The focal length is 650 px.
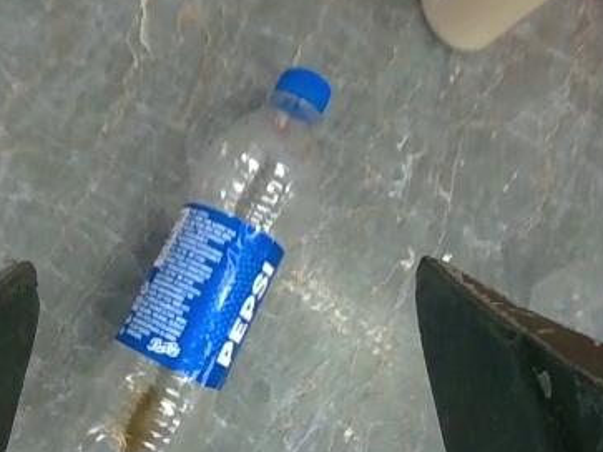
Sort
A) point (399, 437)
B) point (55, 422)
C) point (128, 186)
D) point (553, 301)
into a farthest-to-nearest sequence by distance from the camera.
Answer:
point (553, 301) > point (399, 437) > point (128, 186) > point (55, 422)

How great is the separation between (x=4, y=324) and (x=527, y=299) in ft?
1.166

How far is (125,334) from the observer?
0.993 feet

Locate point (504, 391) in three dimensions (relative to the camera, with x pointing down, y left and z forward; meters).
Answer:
(0.026, -0.032, 0.109)

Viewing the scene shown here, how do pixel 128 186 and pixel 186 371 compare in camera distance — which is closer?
pixel 186 371

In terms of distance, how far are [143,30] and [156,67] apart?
2.4cm

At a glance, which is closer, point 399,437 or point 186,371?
point 186,371

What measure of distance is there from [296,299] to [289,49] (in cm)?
15.2

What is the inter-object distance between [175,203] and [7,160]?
0.095 m

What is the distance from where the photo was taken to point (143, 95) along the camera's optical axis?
14.45 inches

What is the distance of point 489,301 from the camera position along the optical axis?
0.127 m

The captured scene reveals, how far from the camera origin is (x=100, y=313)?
343mm

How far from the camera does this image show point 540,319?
119mm

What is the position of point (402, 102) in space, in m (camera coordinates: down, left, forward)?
(-0.078, -0.063, 0.414)

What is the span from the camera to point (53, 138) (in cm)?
34.9

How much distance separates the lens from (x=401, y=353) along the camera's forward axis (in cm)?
38.9

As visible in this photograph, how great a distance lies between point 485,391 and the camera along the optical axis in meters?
0.115
